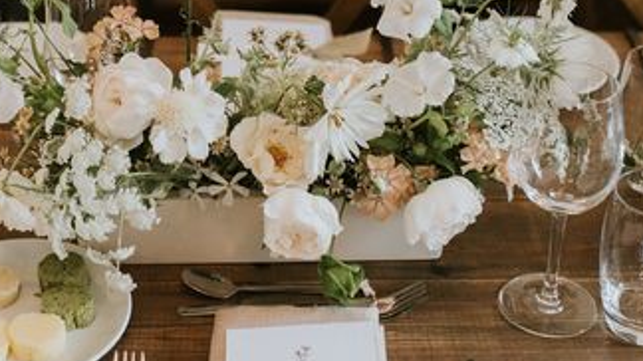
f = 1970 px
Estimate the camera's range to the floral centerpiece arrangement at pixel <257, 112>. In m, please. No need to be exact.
1.37
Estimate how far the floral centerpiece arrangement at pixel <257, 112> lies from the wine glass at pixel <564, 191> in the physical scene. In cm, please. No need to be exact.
22
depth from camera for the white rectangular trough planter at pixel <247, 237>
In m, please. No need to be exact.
1.43
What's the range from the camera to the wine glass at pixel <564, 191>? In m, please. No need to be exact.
1.37
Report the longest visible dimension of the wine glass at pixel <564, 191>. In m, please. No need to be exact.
0.19
